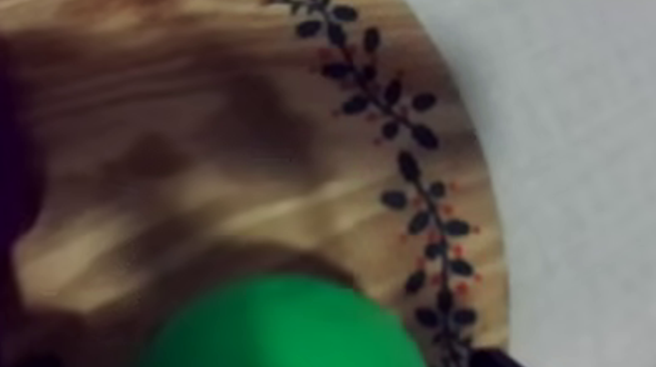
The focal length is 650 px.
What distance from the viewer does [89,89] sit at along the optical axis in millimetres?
158

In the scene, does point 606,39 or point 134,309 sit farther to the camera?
point 606,39

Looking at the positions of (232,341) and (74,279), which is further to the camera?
(74,279)

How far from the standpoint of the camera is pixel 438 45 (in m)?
0.194

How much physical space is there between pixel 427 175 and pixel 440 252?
2.1cm

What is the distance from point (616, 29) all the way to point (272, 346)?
0.596 feet

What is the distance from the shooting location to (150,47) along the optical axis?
0.162m

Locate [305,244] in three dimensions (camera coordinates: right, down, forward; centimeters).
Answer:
(-0.6, 1.6, 16.7)

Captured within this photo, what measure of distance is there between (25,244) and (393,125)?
101mm

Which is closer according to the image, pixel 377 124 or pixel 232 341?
pixel 232 341

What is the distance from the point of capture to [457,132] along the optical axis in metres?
0.178

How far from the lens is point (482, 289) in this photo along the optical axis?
0.174 metres

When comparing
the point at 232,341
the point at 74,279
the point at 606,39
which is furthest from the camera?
the point at 606,39

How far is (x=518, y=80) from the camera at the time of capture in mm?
202

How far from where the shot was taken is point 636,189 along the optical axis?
21.5 cm

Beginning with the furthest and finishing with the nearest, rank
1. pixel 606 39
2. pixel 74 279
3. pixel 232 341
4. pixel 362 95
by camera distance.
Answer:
pixel 606 39, pixel 362 95, pixel 74 279, pixel 232 341

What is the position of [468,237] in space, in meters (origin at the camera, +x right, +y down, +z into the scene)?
(0.039, 0.015, 0.175)

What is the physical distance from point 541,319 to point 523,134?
59 mm

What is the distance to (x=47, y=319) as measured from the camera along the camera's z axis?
0.489 feet

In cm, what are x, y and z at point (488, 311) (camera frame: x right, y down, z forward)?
(4.5, 3.5, 17.4)

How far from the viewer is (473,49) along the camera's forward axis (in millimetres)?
198

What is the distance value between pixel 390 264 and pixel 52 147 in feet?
0.305

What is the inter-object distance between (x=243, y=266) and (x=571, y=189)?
0.112m
